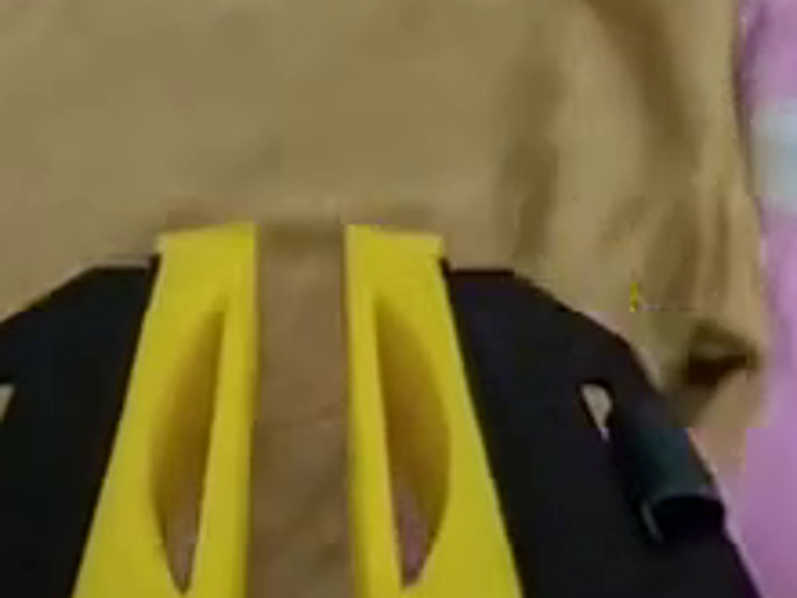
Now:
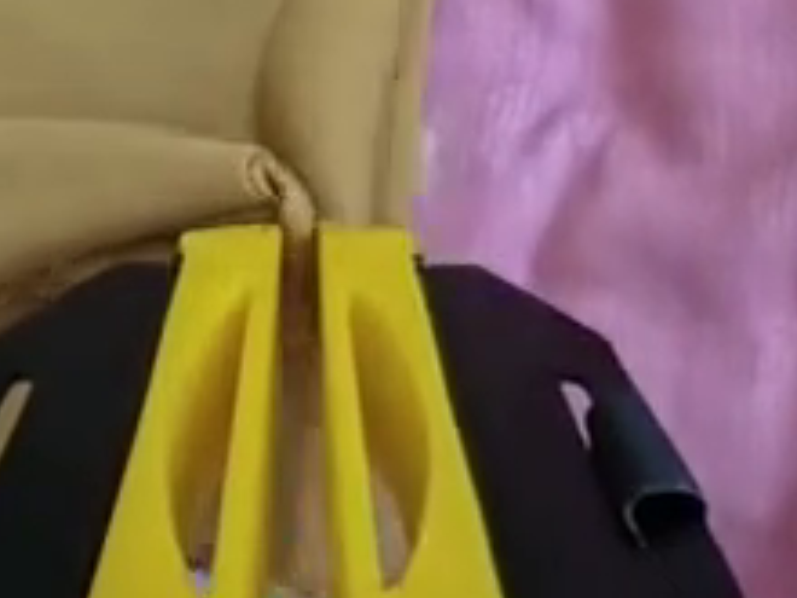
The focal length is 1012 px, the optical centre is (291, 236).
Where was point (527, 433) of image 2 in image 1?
on the gripper
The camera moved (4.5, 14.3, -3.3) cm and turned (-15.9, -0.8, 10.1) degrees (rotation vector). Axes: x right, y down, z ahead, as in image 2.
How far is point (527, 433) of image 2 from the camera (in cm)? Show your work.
Match in image 1: it moves with the camera, so can't triangulate
Depth: about 8.8 cm
